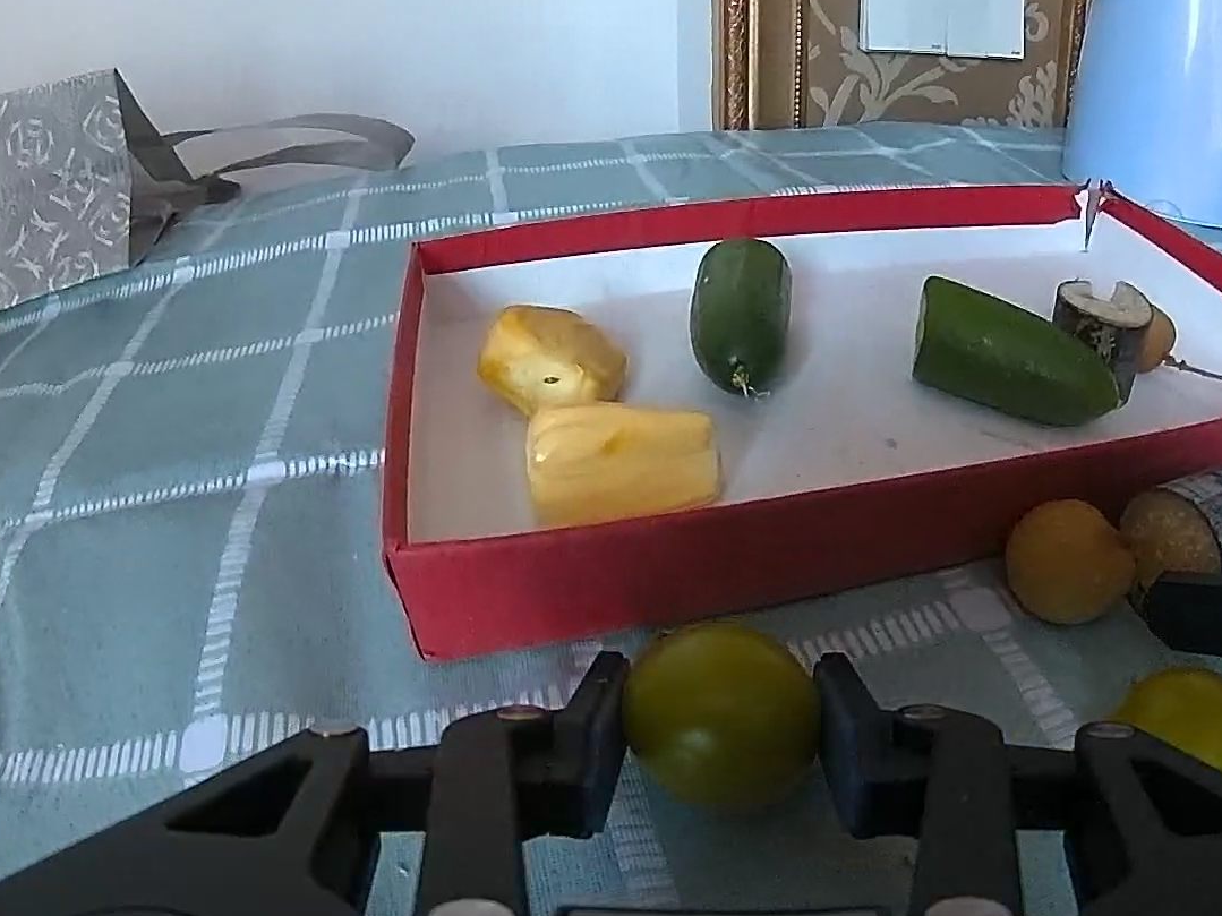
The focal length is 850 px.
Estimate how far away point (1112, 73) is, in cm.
47.0
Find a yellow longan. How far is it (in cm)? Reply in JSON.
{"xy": [1068, 561], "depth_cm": 18.0}
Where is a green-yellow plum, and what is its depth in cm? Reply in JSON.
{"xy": [723, 716], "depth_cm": 12.6}
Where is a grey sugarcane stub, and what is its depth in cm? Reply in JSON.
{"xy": [1202, 523], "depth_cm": 17.5}
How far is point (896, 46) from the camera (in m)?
0.675
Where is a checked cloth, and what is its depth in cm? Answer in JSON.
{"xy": [109, 510], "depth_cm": 21.7}
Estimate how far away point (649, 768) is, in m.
0.131
